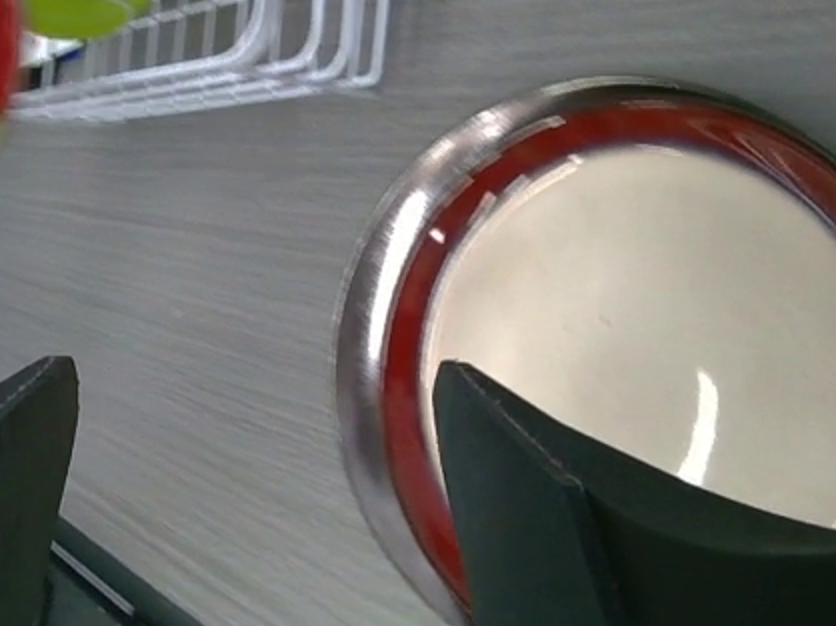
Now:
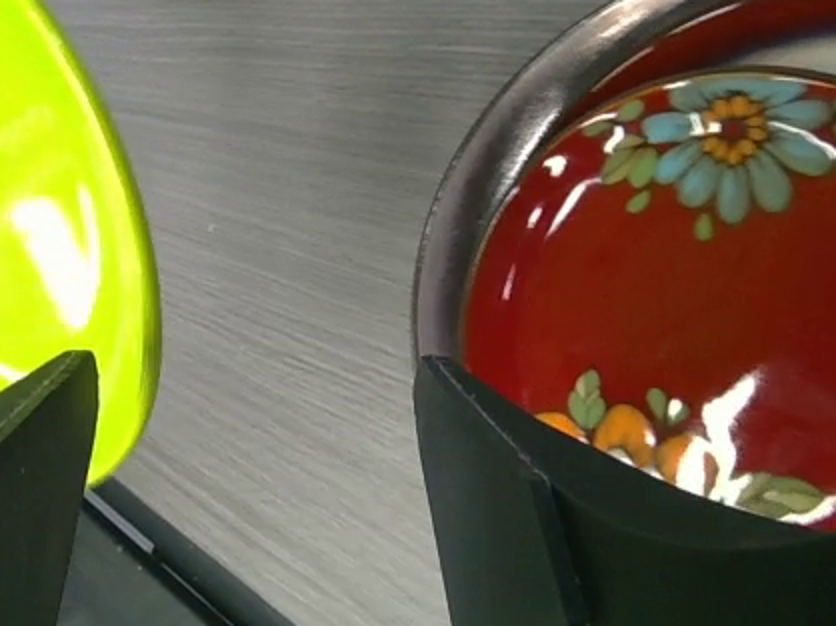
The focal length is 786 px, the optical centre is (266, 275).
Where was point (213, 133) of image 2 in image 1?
[177, 234]
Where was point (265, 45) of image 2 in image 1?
[218, 160]
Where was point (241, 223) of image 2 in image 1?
[201, 309]
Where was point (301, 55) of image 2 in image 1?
[246, 168]
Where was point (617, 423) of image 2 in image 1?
hidden
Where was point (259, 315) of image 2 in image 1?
[217, 387]
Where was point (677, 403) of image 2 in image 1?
hidden
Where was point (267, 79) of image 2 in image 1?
[220, 188]
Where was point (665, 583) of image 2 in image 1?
on the gripper
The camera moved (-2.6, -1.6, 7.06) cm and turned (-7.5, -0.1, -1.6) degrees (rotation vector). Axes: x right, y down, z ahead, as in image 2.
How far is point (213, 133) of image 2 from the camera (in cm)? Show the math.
Match in image 1: (177, 234)
Lens distortion: small
With the camera's turn undone = (177, 234) rotated by (7.5, 0.1, 1.6) degrees = (180, 127)
Shift in x = 180 - 213 = -33 px
Pixels from centre = 180 - 266 = -86 px
Depth = (focal length · move right - pixels from centre · move ahead) / shift = (786 · (-2.6) - (-86) · 7.06) / (-33) = (-2043.6 - (-607.16)) / (-33) = -1436.44 / (-33) = 43.5 cm
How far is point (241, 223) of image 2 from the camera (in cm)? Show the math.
Match in image 1: (201, 309)
Lens distortion: small
With the camera's turn undone = (201, 309) rotated by (7.5, 0.1, 1.6) degrees = (203, 204)
Shift in x = 203 - 241 = -38 px
Pixels from centre = 203 - 266 = -63 px
Depth = (focal length · move right - pixels from centre · move ahead) / shift = (786 · (-2.6) - (-63) · 7.06) / (-38) = (-2043.6 - (-444.78)) / (-38) = -1598.82 / (-38) = 42.1 cm
